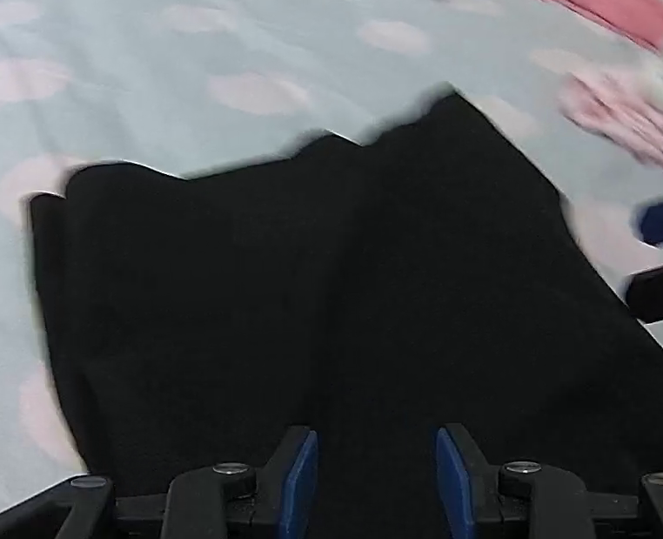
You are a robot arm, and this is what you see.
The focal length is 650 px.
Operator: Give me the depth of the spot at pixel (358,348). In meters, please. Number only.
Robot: 0.276
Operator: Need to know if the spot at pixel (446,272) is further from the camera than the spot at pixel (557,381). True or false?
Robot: True.
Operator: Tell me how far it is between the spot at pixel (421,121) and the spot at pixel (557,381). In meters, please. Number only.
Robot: 0.195
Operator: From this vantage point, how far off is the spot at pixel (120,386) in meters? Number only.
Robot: 0.248
